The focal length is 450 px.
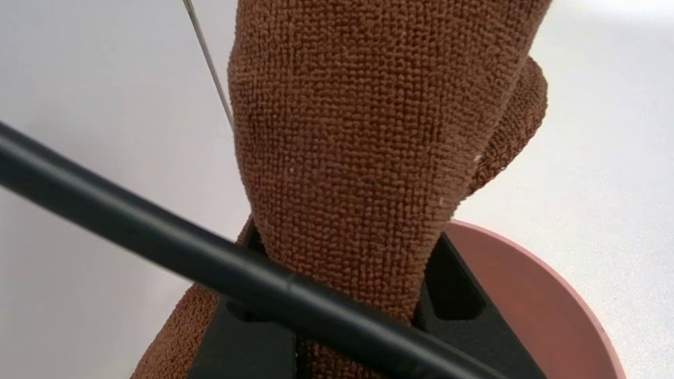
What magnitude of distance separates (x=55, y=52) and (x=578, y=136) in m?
0.346

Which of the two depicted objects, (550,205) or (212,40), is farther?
(550,205)

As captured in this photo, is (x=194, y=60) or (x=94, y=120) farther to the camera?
(x=194, y=60)

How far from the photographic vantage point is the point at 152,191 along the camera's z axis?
24.1 cm

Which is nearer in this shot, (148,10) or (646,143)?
(148,10)

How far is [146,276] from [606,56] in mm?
427

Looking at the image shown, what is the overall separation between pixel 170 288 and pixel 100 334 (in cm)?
4.9

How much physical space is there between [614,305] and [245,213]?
0.230 m

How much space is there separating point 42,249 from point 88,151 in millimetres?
49

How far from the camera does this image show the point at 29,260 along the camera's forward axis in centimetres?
18.6

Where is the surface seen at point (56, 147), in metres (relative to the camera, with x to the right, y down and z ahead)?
(-0.123, -0.019, 0.187)

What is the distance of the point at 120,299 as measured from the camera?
234mm

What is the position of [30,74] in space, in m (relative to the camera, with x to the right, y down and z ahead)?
(-0.124, -0.047, 0.171)

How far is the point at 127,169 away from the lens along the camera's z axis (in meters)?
0.223

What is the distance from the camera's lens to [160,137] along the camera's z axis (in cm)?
23.8

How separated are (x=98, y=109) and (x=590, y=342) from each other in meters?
0.225

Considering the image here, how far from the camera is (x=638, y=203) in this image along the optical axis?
11.74 inches

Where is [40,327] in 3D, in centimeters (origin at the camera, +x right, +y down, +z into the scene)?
(-13.9, 6.5, 19.7)

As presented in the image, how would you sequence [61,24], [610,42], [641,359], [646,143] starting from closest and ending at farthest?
[61,24], [641,359], [646,143], [610,42]

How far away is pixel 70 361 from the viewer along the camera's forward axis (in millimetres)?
214

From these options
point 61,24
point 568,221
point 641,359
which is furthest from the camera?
point 568,221

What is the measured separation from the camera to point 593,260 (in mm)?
273

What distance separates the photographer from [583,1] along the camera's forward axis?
509mm
